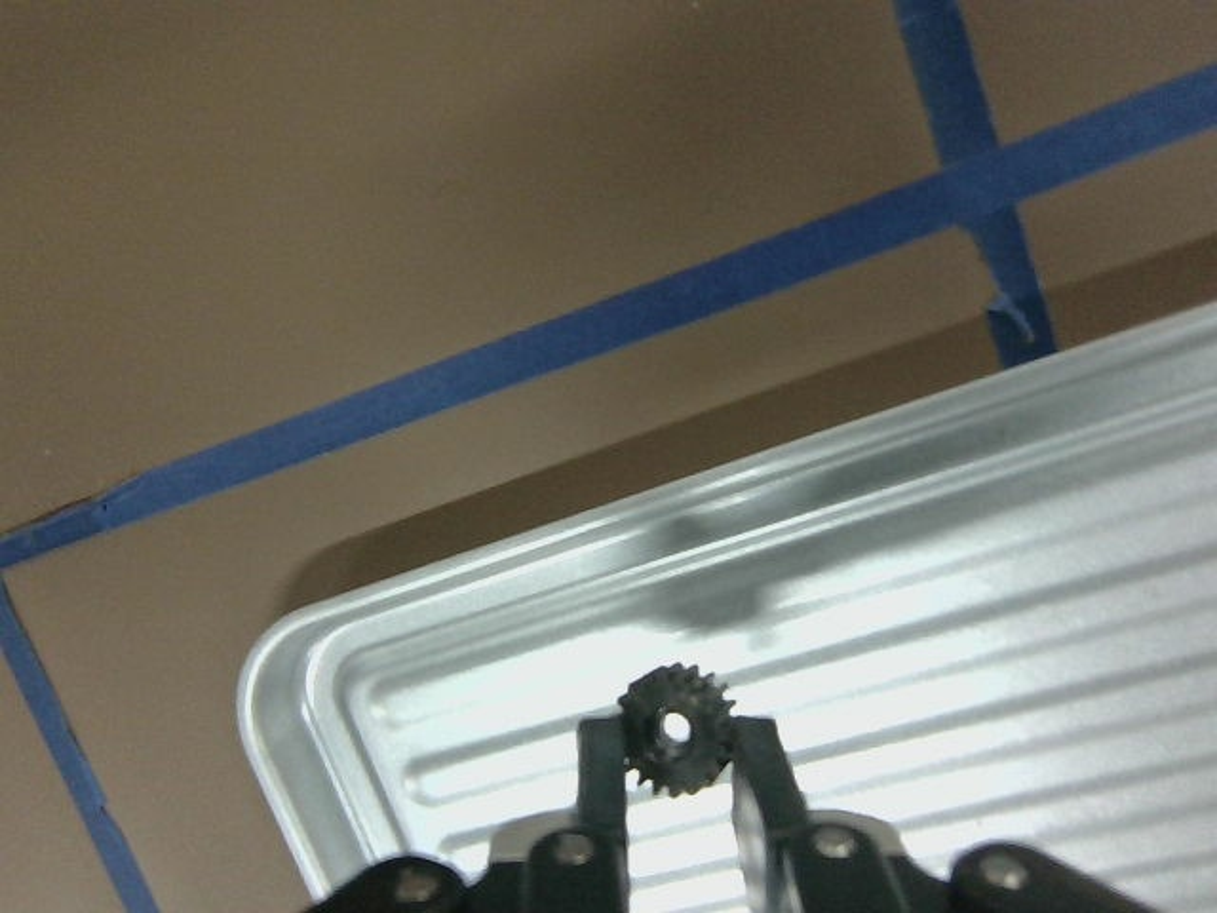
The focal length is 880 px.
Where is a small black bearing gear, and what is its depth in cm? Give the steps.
Position in the image: (674, 712)
Opposite edges: (671, 667), (687, 791)
Span in the image = √((687 - 671)² + (791 - 667)²) = 125 px
True span ≈ 2.1 cm
Distance = focal length × true span / span in the image = 880 × 2.1 / 125 = 14.8 cm
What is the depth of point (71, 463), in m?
0.205
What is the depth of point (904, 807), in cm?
17.6
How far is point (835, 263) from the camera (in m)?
0.161
